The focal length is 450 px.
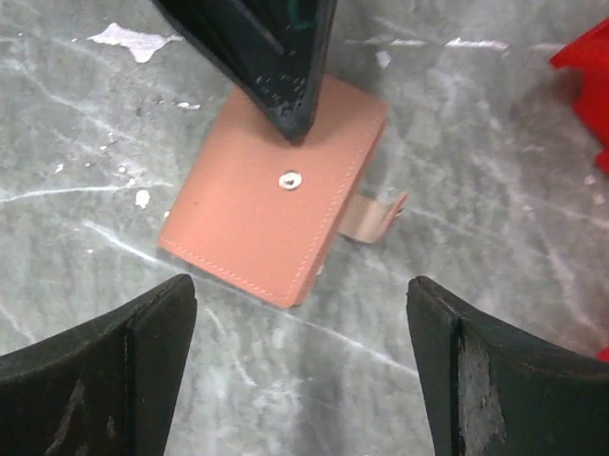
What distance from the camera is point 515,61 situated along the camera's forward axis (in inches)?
8.95

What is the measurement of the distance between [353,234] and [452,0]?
0.133m

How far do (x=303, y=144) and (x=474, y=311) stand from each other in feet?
0.396

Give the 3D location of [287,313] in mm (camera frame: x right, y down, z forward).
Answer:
(-8, 43, 225)

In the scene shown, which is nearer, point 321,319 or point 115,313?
point 115,313

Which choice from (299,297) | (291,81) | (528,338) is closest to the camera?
(528,338)

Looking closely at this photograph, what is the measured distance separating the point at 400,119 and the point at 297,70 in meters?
0.076

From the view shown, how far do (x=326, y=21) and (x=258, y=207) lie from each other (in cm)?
8.4

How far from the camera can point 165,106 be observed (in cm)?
23.4

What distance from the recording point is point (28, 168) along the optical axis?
23.5cm

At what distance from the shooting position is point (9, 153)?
23.6 cm

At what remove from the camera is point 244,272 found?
199 millimetres

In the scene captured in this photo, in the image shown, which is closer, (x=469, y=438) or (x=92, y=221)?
(x=469, y=438)

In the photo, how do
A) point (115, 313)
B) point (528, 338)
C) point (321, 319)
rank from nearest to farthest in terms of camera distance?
1. point (528, 338)
2. point (115, 313)
3. point (321, 319)

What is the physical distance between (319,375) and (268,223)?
82 mm

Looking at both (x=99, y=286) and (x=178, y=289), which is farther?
(x=99, y=286)

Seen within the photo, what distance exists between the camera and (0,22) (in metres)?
0.240

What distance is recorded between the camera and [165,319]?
0.407ft

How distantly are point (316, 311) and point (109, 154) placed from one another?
133mm

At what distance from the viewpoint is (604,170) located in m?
0.216

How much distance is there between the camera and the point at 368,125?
20.4 centimetres

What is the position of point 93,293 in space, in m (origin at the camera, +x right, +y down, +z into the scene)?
(-0.107, 0.033, 0.230)

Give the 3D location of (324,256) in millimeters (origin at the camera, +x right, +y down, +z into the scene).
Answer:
(10, 14, 218)
